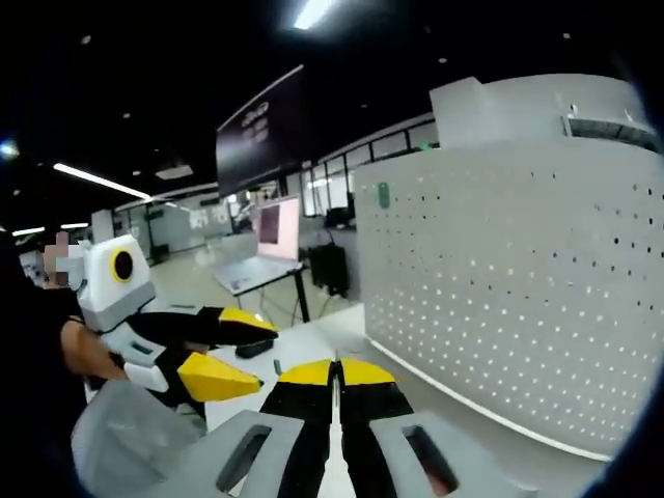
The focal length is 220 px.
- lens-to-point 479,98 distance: 1.65 m.
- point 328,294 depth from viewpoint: 2.67 m.
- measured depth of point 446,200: 0.24 m.
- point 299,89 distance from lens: 0.50 m.
